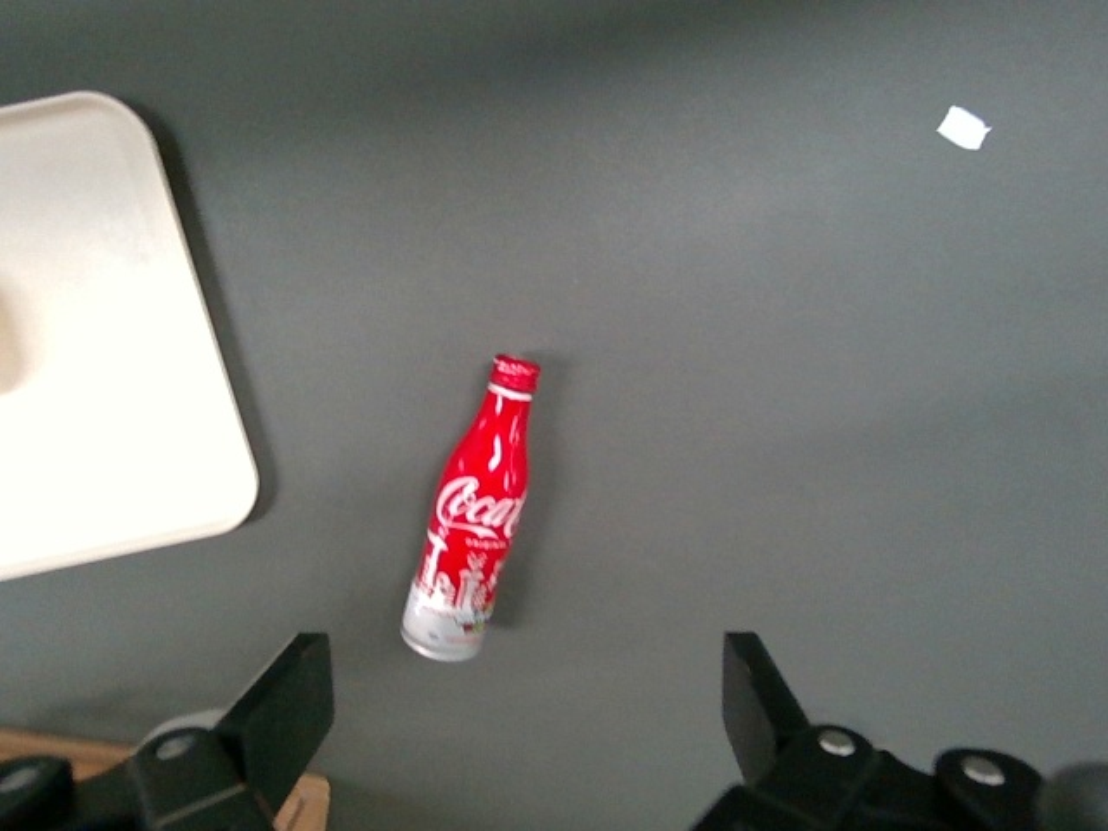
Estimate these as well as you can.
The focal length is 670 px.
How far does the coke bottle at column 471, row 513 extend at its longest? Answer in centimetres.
19.0 centimetres.
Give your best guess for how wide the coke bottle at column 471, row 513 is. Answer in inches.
2.0 inches.
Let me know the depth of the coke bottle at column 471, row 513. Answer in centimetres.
38.6 centimetres.
